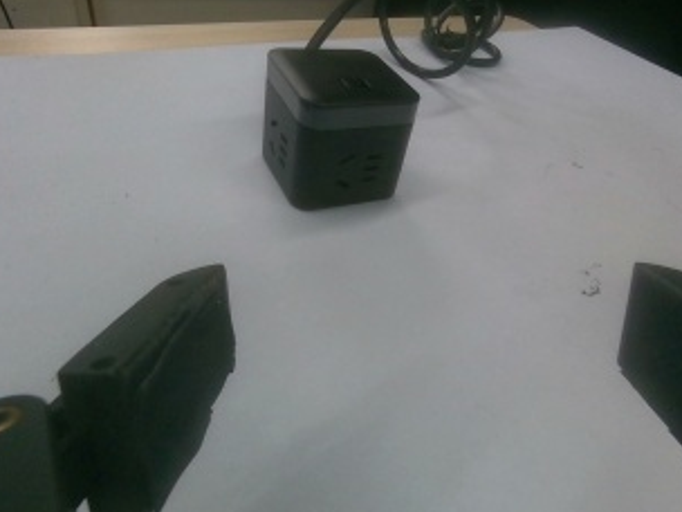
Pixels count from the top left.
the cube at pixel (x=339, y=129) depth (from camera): 21.5 cm
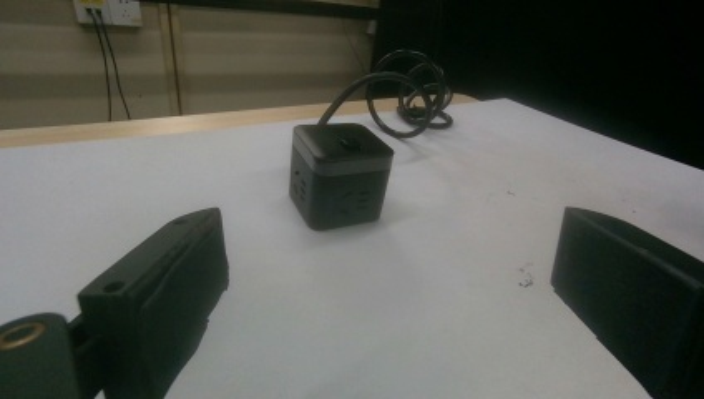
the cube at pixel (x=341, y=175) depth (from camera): 23.8 cm
